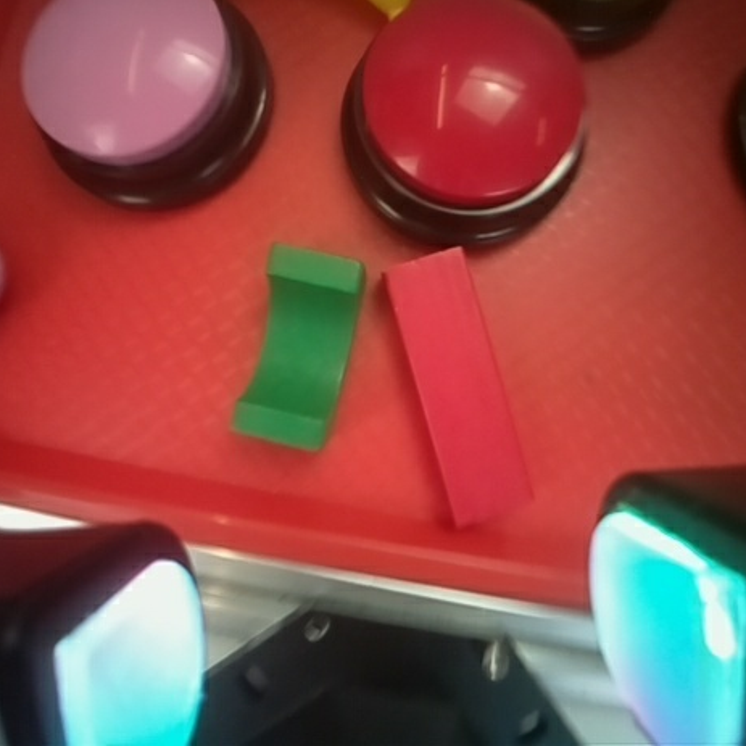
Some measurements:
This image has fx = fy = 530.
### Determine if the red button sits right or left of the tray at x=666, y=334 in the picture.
left

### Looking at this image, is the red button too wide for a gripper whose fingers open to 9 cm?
no

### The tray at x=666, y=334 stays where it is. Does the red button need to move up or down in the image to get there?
down

